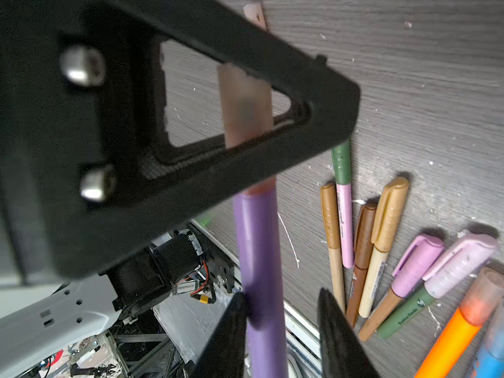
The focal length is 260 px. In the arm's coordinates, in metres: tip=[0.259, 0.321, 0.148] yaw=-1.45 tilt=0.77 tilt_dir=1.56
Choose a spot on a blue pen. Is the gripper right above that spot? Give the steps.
Blue pen: at (490, 354)
Spot straight below the gripper: (282, 303)
Gap right in the image ≈ 0.070 m
Gap up in the image ≈ -0.092 m
Image right, in the arm's axes = (cos(yaw), sin(yaw)) = (cos(-1.45), sin(-1.45)) = (0.121, -0.993)
Image up, in the arm's axes = (-sin(yaw), cos(yaw)) = (0.993, 0.121)
Move = gap right × image right + gap up × image up = 0.070 × (0.121, -0.993) + (-0.092) × (0.993, 0.121) = (-0.083, -0.081) m
New position = tip + move = (0.259, 0.321) + (-0.083, -0.081) = (0.176, 0.240) m
Distance to move = √((-0.083)² + (-0.081)²) = 0.116 m
Lined up (within 0.02 m)? 0.116 ≥ 0.02, so no
